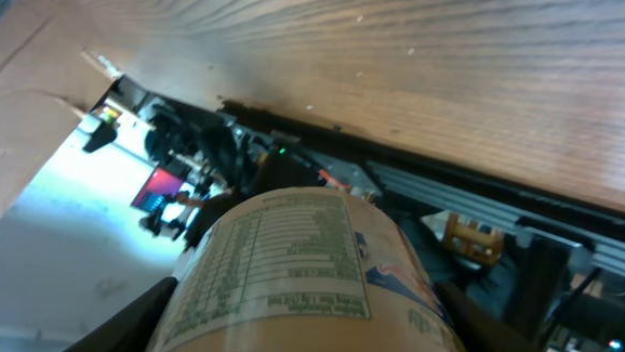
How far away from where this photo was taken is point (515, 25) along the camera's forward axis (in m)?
0.131

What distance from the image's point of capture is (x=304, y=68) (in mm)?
264

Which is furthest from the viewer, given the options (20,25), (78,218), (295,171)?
(78,218)

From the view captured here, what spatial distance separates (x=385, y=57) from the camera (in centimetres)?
19.5

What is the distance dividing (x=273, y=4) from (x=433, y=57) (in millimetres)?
102

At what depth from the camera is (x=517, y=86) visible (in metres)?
0.159

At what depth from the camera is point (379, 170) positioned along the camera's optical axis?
318mm

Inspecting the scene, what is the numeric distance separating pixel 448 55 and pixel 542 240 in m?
0.164

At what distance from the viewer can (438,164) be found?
27.7 centimetres

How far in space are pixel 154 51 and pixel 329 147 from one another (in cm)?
28.5

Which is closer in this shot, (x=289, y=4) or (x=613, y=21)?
(x=613, y=21)

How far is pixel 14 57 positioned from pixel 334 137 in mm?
691

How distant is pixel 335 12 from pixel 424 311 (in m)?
0.164

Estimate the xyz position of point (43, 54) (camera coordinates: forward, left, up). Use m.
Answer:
(0.688, 0.534, 0.241)

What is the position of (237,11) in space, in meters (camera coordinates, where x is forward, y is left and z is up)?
(0.240, 0.052, 0.114)

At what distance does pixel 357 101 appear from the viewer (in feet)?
0.868

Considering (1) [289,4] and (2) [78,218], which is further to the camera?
(2) [78,218]

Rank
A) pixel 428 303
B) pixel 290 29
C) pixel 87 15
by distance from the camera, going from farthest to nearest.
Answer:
pixel 87 15, pixel 290 29, pixel 428 303

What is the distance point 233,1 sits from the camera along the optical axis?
23.2 centimetres

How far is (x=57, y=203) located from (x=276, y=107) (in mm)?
4717

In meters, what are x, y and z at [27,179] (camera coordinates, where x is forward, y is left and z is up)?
(0.718, 0.586, -0.007)

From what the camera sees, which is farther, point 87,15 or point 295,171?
point 87,15

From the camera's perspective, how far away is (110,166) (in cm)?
441.7
